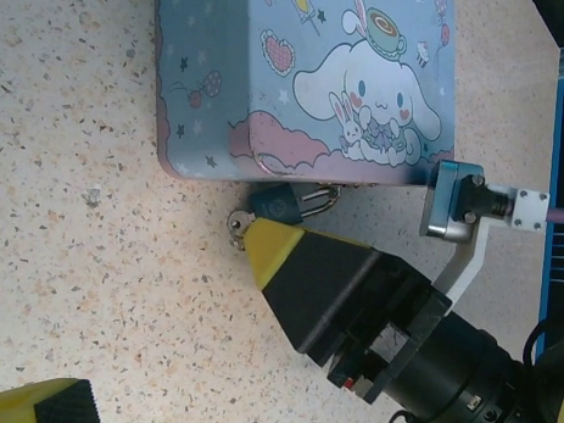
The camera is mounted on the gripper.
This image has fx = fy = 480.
Input: Depth of the padlock located at <282, 200> from the viewer?
Output: approximately 0.272 m
Input: How far from the camera would you say point <503, 390> is?
Output: approximately 0.211 m
Input: Distance from camera to point <90, 284>: does it exceed 0.1 m? Write 1 for yes and 0 for no.
Output: 1
Input: How far into the scene is point <26, 360>, counting from the camera?
Output: approximately 0.199 m
Input: Depth reading at point <257, 124>?
Output: approximately 0.190 m
Input: Distance of point <246, 382> from the lens?
Output: approximately 0.278 m
